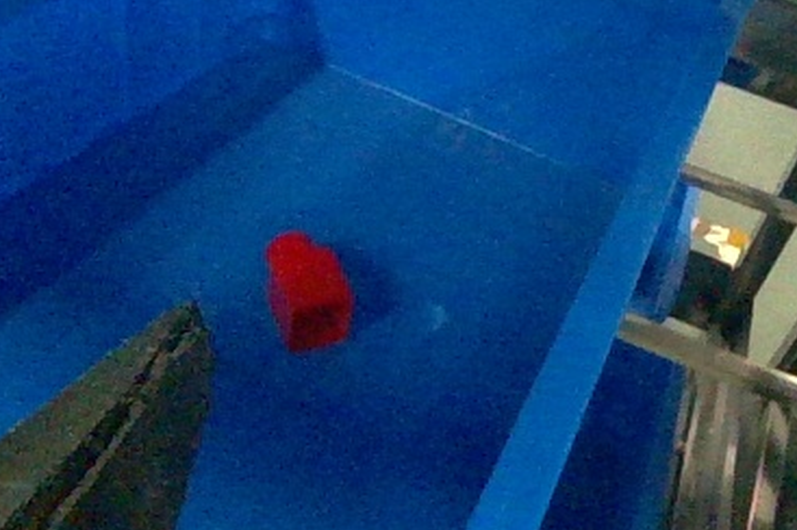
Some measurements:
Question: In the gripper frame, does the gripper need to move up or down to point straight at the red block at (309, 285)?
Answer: Down

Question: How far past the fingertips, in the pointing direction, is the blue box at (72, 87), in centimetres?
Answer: 34.2 centimetres

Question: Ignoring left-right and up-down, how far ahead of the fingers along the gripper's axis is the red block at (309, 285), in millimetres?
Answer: 252 millimetres

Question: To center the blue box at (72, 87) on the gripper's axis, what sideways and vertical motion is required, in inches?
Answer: Left by 9.5 inches; down by 5.5 inches

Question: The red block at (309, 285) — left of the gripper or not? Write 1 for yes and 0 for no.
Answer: 1

